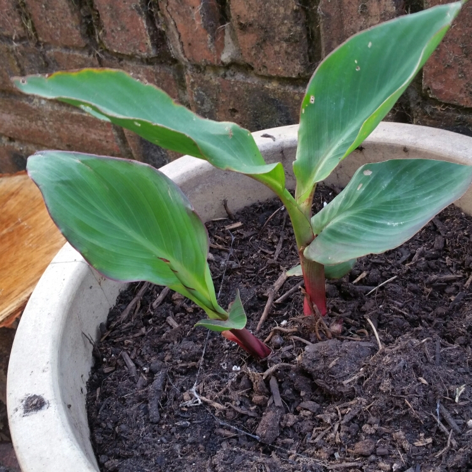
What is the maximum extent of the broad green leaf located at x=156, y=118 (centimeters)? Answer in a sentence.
The maximum extent of the broad green leaf located at x=156, y=118 is roughly 21.4 cm.
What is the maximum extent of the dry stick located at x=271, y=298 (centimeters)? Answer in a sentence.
The maximum extent of the dry stick located at x=271, y=298 is roughly 7.0 cm.
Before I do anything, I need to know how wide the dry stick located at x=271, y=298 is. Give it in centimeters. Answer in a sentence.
The dry stick located at x=271, y=298 has a width of 0.9 cm.
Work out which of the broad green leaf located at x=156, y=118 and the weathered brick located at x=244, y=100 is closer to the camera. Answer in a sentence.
In the comparison between the broad green leaf located at x=156, y=118 and the weathered brick located at x=244, y=100, the closer to the camera is the broad green leaf.
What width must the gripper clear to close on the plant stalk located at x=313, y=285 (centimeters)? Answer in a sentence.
The true width of the plant stalk located at x=313, y=285 is 1.8 cm.
